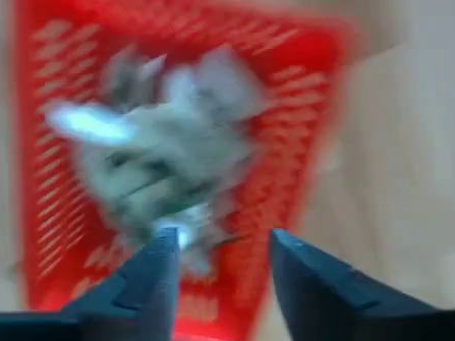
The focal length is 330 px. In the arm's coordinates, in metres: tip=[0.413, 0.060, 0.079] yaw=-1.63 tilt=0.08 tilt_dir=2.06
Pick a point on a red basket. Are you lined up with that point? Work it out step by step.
Red basket: at (70, 32)
Spot straight below the gripper: (225, 178)
Gap right in the picture: about -0.066 m
Gap up in the picture: about 0.064 m
Picture right, in the arm's axes = (cos(yaw), sin(yaw)) = (cos(-1.63), sin(-1.63)) = (-0.059, -0.998)
Picture up, in the arm's axes = (-sin(yaw), cos(yaw)) = (0.998, -0.059)
Move = gap right * picture right + gap up * picture up = -0.066 * (-0.059, -0.998) + 0.064 * (0.998, -0.059) = (0.068, 0.062) m
New position = tip + move = (0.413, 0.060) + (0.068, 0.062) = (0.481, 0.122) m
Length of the move = sqrt(0.068^2 + 0.062^2) = 0.092 m
Lined up (within 0.02 m)? 0.092 >= 0.02, so no
